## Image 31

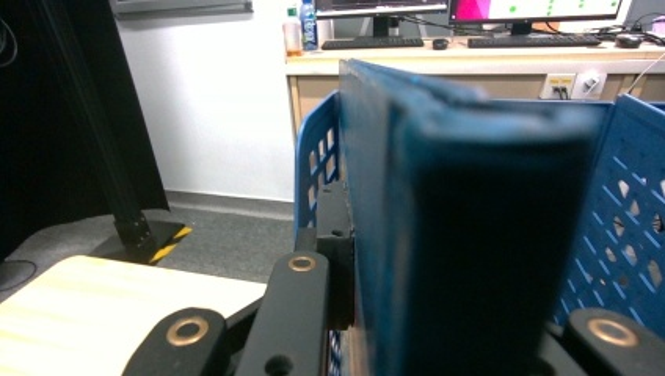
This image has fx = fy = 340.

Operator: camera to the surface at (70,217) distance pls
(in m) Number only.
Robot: 1.48
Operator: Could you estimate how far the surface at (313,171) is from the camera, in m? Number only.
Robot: 0.19
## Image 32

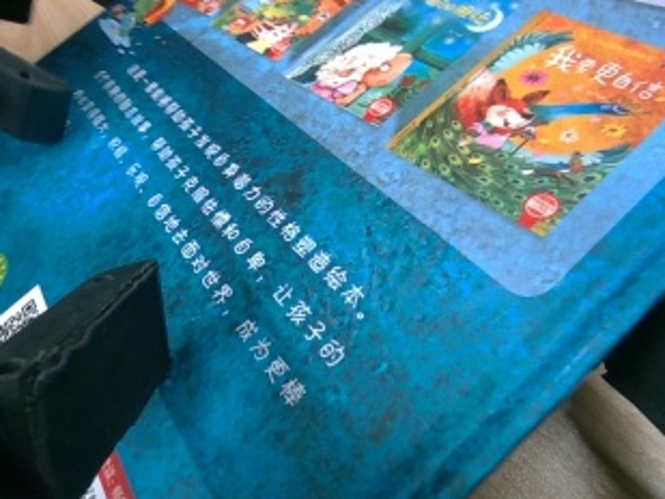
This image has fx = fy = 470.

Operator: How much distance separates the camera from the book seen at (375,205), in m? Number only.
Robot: 0.10
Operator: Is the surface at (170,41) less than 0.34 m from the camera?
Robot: yes
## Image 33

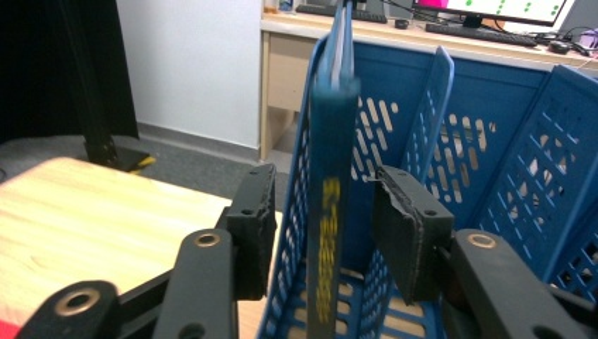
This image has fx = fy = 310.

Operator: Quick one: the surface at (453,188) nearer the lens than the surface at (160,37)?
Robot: yes
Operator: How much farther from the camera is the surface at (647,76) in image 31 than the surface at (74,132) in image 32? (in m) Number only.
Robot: 0.92
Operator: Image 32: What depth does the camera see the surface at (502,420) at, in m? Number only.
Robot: 0.07
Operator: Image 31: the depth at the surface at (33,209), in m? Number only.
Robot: 1.41
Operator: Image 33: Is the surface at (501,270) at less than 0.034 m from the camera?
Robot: no
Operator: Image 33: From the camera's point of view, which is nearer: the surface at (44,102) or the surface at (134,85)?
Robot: surface at (44,102)
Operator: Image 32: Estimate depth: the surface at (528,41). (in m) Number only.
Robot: 0.11
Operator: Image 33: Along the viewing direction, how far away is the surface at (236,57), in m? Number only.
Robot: 1.41
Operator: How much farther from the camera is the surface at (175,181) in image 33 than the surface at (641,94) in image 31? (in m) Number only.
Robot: 0.37
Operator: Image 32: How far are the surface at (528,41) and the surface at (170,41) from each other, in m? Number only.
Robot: 0.12
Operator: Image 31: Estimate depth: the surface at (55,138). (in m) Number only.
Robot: 1.31
